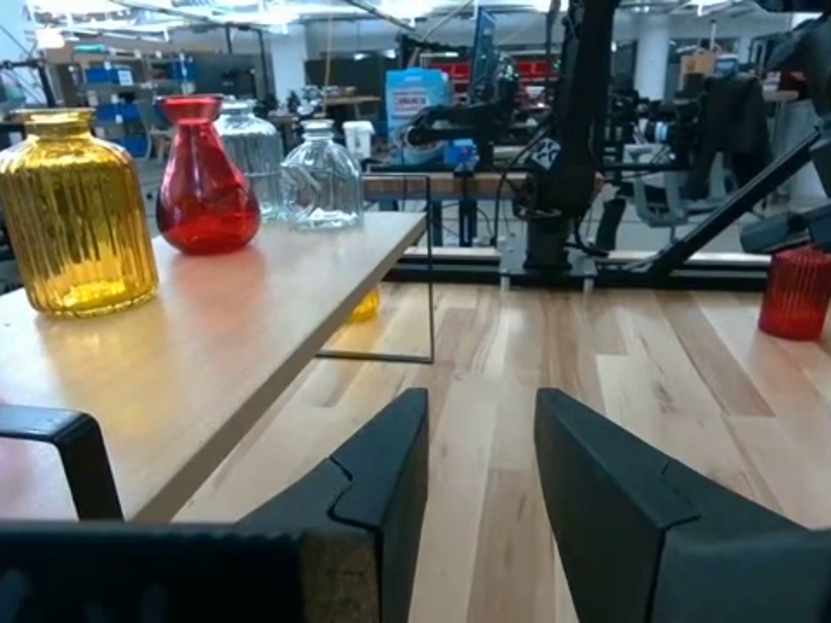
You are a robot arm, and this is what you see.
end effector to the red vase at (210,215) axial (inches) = 10.6
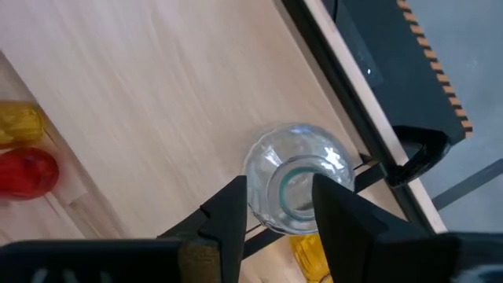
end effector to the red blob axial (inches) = 7.5
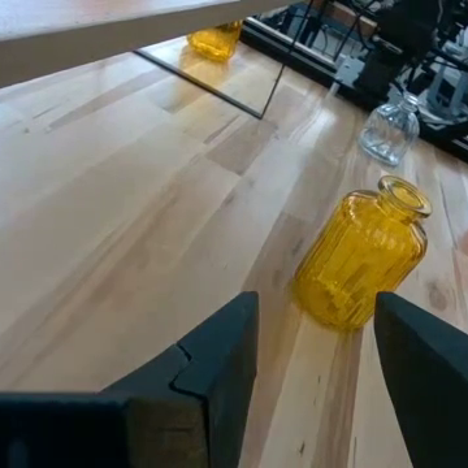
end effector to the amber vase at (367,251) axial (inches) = 5.3
